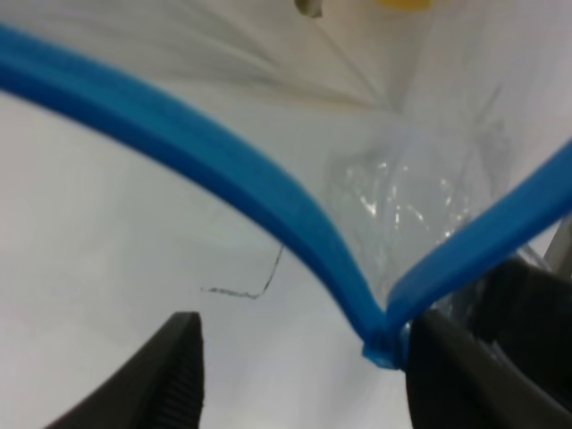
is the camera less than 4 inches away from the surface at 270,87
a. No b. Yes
a
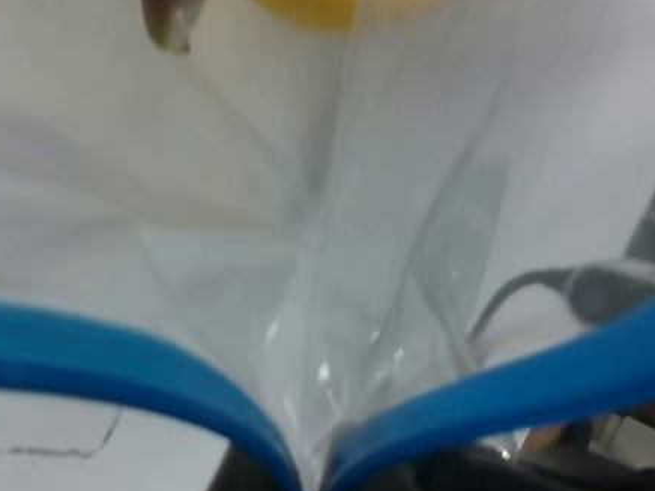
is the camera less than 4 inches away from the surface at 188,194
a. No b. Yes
a
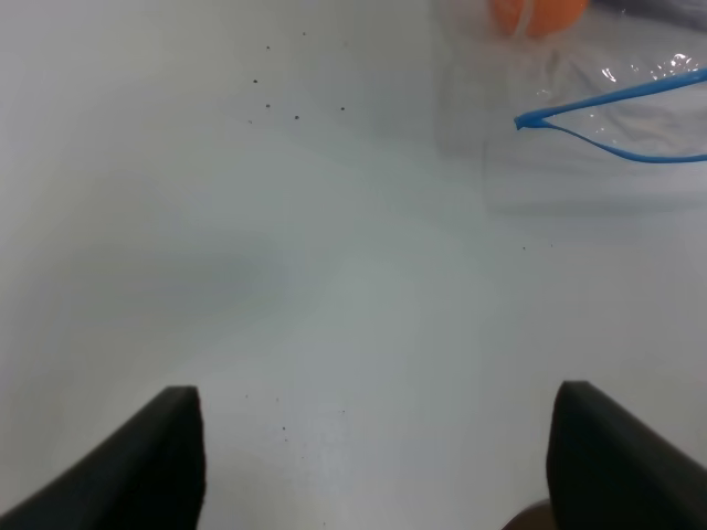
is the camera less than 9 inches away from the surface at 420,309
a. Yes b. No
b
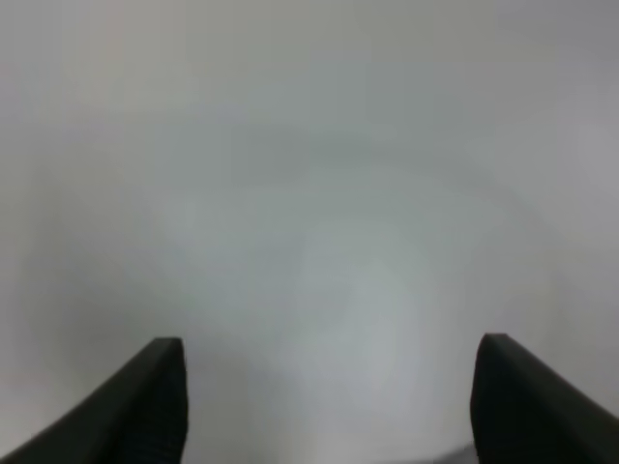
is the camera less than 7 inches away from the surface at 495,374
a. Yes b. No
a
